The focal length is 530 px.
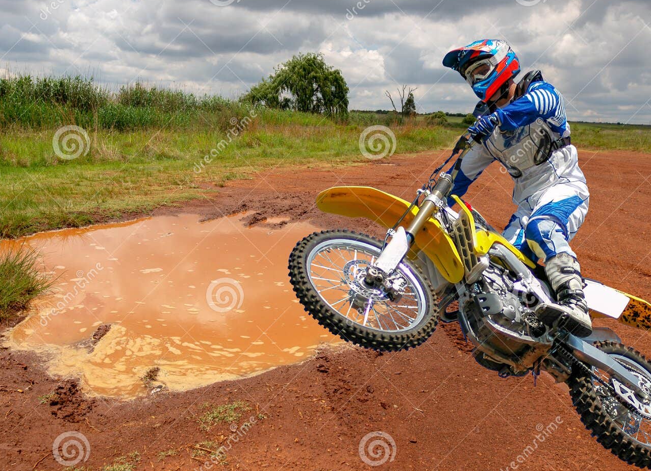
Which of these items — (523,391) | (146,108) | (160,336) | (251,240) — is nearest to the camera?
(523,391)

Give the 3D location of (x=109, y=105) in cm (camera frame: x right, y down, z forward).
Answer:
(-846, -507, 2023)

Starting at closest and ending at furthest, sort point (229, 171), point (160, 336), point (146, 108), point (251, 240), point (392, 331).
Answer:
1. point (392, 331)
2. point (160, 336)
3. point (251, 240)
4. point (229, 171)
5. point (146, 108)

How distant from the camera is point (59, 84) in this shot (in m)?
19.3

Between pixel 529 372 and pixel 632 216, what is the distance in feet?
24.1

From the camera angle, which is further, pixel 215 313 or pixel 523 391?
pixel 215 313

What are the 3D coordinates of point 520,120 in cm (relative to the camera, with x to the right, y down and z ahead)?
(116, -69, 320)

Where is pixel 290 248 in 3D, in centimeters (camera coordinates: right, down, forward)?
(-49, 18, 726)

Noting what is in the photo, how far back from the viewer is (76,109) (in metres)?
18.9

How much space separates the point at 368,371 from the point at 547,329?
59.1 inches

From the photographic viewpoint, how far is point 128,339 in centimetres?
482

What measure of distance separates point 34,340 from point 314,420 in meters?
2.86

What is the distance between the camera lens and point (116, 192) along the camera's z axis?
10.5 meters

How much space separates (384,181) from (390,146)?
420 inches

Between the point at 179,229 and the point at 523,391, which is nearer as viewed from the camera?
the point at 523,391

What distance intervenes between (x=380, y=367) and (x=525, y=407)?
1.13 metres

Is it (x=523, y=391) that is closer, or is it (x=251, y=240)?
(x=523, y=391)

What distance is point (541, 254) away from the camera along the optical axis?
3.54 meters

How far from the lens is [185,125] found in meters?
21.7

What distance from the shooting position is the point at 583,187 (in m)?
3.66

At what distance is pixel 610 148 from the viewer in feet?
94.7

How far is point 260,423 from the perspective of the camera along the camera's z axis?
3.60 meters

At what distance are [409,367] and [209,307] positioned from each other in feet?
7.33
